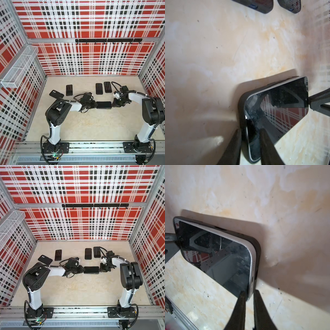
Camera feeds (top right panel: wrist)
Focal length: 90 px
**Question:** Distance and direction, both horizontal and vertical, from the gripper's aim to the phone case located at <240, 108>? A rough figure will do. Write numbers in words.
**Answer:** one centimetre left, two centimetres up

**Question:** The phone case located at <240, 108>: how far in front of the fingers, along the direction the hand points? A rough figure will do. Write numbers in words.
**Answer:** one centimetre

